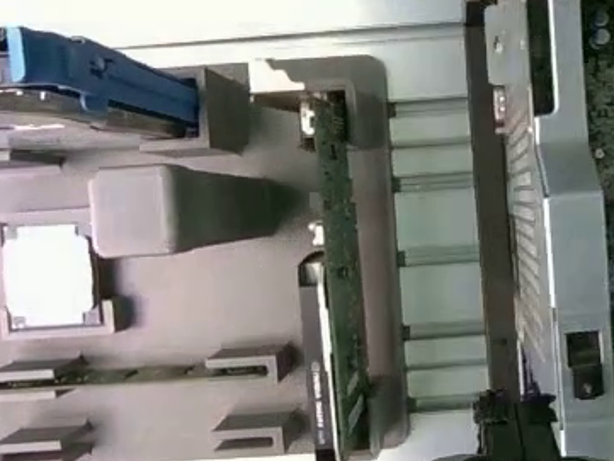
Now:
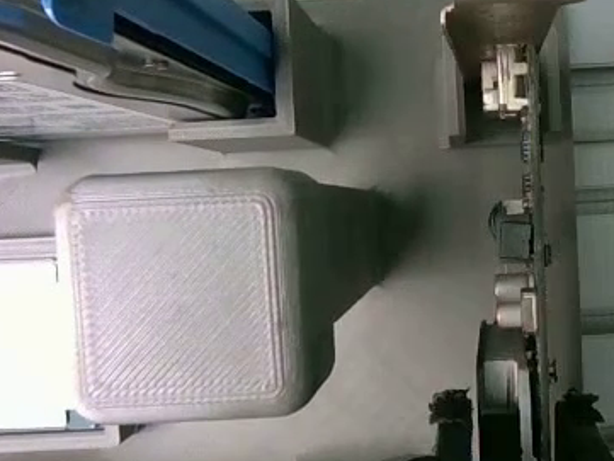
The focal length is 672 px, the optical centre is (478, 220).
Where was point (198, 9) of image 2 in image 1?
[150, 90]
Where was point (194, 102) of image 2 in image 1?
[153, 131]
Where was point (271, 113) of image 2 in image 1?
[197, 134]
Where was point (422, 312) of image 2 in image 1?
[298, 253]
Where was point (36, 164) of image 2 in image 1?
[61, 166]
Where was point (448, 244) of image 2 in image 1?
[313, 211]
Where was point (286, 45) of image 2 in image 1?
[204, 97]
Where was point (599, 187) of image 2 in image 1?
[410, 175]
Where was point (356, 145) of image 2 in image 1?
[254, 151]
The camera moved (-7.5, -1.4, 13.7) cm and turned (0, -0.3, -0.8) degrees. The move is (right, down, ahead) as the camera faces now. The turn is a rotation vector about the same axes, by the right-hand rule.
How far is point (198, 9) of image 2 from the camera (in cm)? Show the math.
Same point in image 1: (150, 90)
Lens distortion: small
Without the rotation = (150, 90) rotated by (0, 0.3, 0.8) degrees = (156, 86)
Shift in y = 86 − 9 = 77 px
Pixels from centre = 86 − 220 = -134 px
Depth = (focal length × move down − pixels from centre × move ahead) ÷ shift = (672 × (-1.4) − (-134) × 13.7) ÷ 77 = (-940.8 − (-1835.8)) ÷ 77 = 895 ÷ 77 = 11.6 cm
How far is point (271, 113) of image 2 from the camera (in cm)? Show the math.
Same point in image 1: (197, 134)
Lens distortion: small
Without the rotation = (197, 134) rotated by (0, 0.3, 0.8) degrees = (202, 130)
Shift in x = 202 − 271 = -69 px
Pixels from centre = 202 − 478 = -276 px
Depth = (focal length × move right − pixels from centre × move ahead) ÷ shift = (672 × (-7.5) − (-276) × 13.7) ÷ (-69) = (-5040 − (-3781.2)) ÷ (-69) = -1258.8 ÷ (-69) = 18.2 cm
